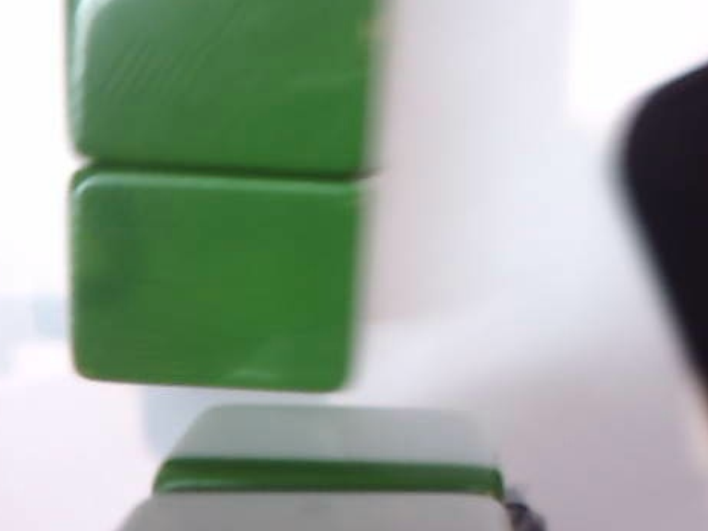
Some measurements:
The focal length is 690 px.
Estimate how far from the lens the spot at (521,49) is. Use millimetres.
134 millimetres.
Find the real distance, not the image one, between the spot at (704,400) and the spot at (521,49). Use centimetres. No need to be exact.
8 centimetres.
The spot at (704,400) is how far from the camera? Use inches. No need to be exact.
6 inches.
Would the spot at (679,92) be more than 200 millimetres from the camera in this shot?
No.
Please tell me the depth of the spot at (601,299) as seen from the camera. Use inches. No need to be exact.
6 inches.
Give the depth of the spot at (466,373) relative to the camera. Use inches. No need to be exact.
6 inches.
